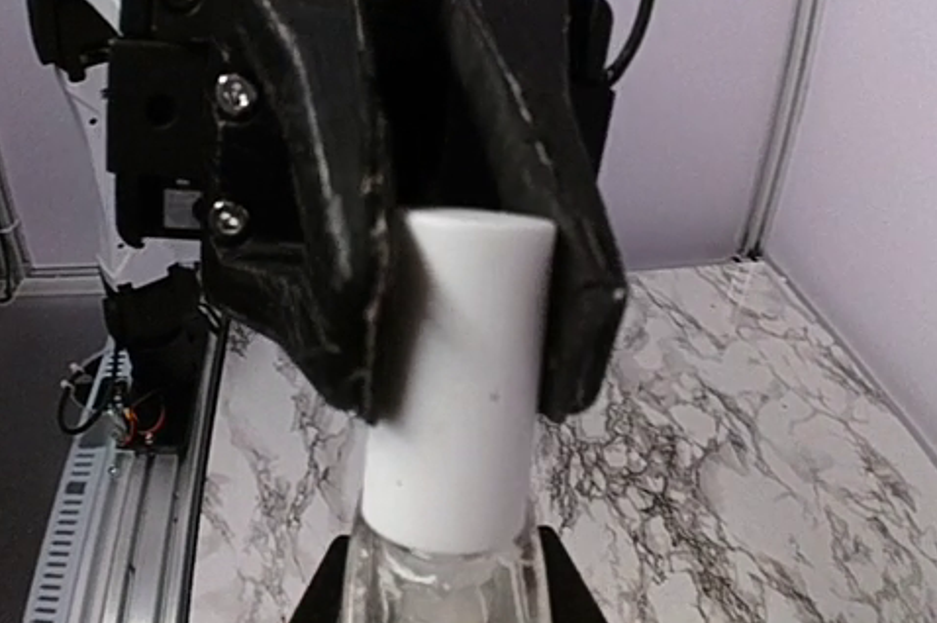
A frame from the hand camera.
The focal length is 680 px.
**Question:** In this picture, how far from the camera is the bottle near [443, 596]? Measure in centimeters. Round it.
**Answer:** About 6 cm from the camera.

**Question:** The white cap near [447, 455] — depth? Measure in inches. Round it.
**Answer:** Close to 2 in.

